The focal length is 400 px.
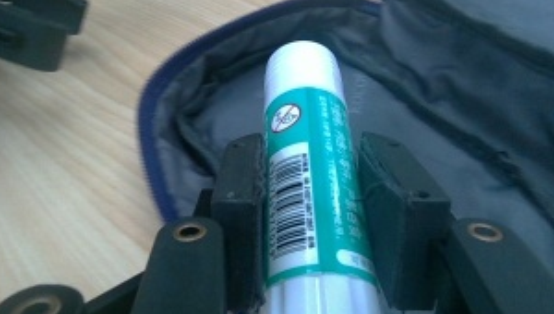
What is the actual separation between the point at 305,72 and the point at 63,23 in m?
0.205

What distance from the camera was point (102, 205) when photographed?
187 millimetres

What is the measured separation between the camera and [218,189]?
0.250 ft

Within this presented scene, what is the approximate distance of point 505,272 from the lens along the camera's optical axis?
0.059 meters

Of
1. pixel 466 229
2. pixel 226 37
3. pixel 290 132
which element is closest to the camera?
pixel 466 229

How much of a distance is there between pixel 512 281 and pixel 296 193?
4.0 centimetres

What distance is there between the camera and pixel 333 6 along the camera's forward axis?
204 mm

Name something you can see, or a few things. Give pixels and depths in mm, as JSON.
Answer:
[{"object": "glue stick", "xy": [311, 180], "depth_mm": 83}]

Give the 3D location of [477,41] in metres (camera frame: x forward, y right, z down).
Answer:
(0.167, 0.085, -0.049)

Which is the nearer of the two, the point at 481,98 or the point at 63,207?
the point at 481,98

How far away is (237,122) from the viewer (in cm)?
18.8

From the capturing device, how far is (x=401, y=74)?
7.60 inches

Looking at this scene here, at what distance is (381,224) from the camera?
0.255 feet

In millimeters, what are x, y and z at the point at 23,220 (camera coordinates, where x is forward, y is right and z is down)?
(189, -119, 30)

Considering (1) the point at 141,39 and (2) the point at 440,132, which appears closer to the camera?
(2) the point at 440,132

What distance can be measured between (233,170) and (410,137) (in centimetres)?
11.4

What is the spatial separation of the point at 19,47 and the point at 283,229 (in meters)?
0.166

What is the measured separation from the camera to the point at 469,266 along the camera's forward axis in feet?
0.200
